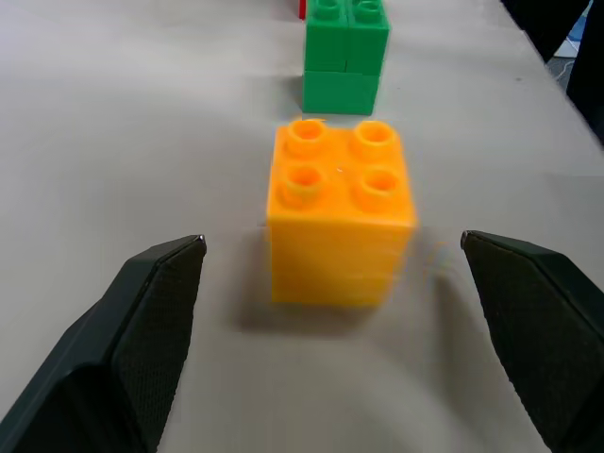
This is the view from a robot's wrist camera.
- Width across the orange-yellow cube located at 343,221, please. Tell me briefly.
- Probably around 3.1cm.
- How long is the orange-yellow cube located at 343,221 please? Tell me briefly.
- About 4.6cm, I think.
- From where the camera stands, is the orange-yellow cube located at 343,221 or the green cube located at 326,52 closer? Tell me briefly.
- The orange-yellow cube sits closer.
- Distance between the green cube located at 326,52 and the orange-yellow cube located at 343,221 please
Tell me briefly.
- It's about 8.8cm.
